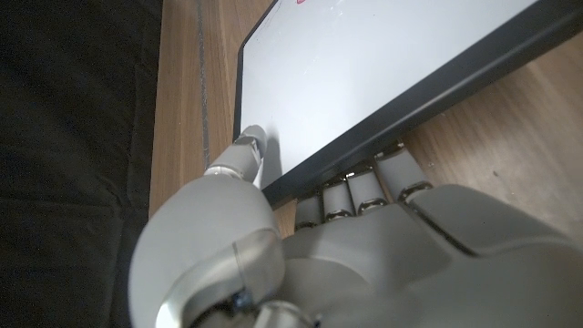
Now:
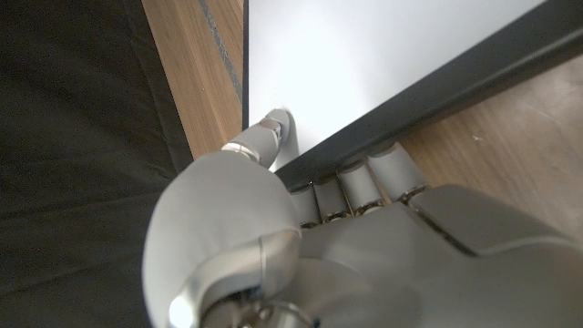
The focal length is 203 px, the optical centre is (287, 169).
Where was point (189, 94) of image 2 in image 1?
[168, 123]
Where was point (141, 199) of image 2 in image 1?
[74, 208]
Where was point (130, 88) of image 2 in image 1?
[116, 102]
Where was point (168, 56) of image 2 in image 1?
[163, 87]
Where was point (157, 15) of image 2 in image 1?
[167, 53]
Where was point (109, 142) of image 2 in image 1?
[69, 143]
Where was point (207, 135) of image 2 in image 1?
[169, 164]
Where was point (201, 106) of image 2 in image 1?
[174, 137]
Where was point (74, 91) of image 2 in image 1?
[57, 88]
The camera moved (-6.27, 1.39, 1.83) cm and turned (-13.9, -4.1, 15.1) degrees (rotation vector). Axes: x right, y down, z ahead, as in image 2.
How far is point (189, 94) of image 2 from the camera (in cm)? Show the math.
Match in image 1: (168, 123)
Lens distortion: small, but non-square pixels can throw off triangulation
Depth ≈ 47.1 cm
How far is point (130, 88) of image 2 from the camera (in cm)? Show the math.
Match in image 1: (116, 102)
Lens distortion: small, but non-square pixels can throw off triangulation
Depth ≈ 48.9 cm
